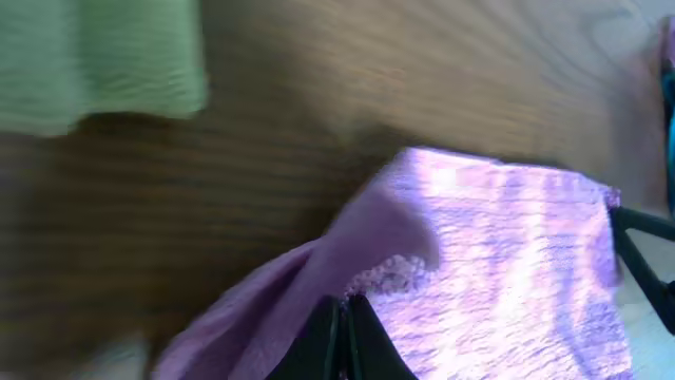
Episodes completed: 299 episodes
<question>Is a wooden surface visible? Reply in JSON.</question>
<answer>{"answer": "yes"}</answer>
<question>I'd like the distance from the camera to the purple cloth seen at (496, 253).</question>
<answer>about 18.2 cm</answer>
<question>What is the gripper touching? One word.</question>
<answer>Cloth</answer>
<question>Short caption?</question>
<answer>Gripper at a purple cloth</answer>
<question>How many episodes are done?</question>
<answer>299 episodes</answer>
